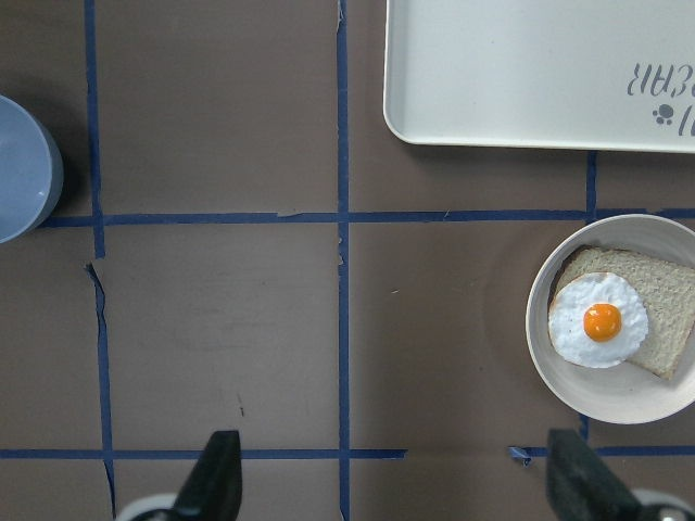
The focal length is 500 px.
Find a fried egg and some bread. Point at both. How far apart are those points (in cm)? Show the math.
Fried egg: pixel (597, 315), depth ≈ 46.6 cm
Bread: pixel (665, 284), depth ≈ 47.8 cm
Difference in the image plane ≈ 7.6 cm
Depth difference = 47.8 − 46.6 = 1.2 cm
Distance = √(difference in the image plane² + depth difference²) = √(7.6² + 1.2²) = 7.7 cm
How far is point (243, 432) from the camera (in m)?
0.514
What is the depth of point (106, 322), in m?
0.507
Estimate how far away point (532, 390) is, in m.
0.507
